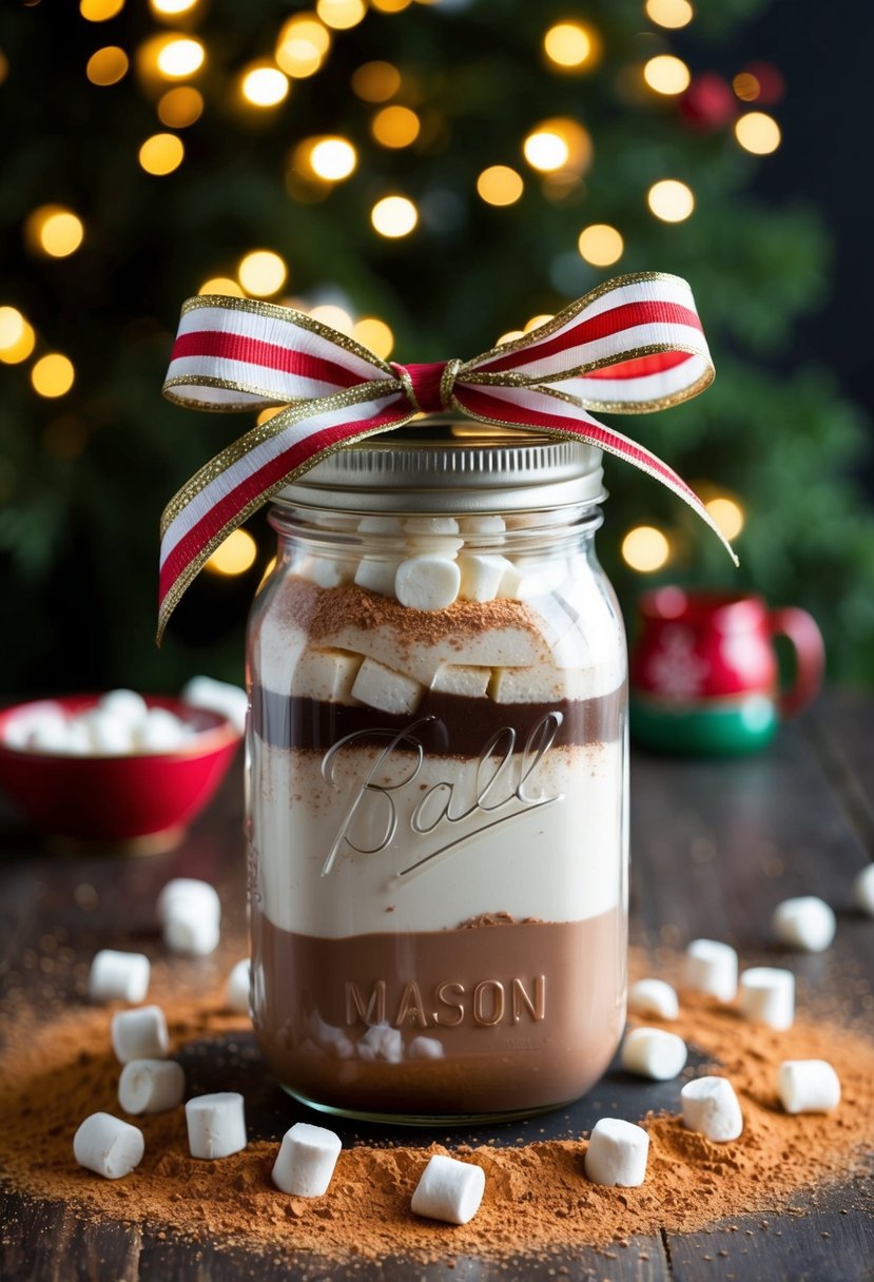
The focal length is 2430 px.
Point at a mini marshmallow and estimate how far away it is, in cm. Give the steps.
Location: (449, 1190)
Opposite edges: (410, 1206), (485, 1174)
Span in the image = √((485 − 410)² + (1206 − 1174)²) = 82 px
Real span ≈ 1.7 cm
Distance = focal length × real span ÷ span in the image = 2430 × 1.7 ÷ 82 = 50.4 cm
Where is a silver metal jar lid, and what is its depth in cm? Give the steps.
Location: (451, 472)
Opposite edges: (274, 498), (600, 467)
Span in the image = √((600 − 274)² + (498 − 467)²) = 327 px
Real span ≈ 6.9 cm
Distance = focal length × real span ÷ span in the image = 2430 × 6.9 ÷ 327 = 51.3 cm
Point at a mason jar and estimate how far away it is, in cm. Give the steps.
Location: (441, 778)
Opposite edges: (435, 1117), (441, 425)
Span in the image = √((441 − 435)² + (1117 − 425)²) = 692 px
Real span ≈ 15.1 cm
Distance = focal length × real span ÷ span in the image = 2430 × 15.1 ÷ 692 = 53.0 cm
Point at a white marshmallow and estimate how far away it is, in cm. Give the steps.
Location: (307, 1161)
Opposite edges: (292, 1192), (321, 1127)
Span in the image = √((321 − 292)² + (1192 − 1127)²) = 71 px
Real span ≈ 1.5 cm
Distance = focal length × real span ÷ span in the image = 2430 × 1.5 ÷ 71 = 51.3 cm
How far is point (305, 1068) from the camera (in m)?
0.54
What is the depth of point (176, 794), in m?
0.75
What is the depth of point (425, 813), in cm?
52.1
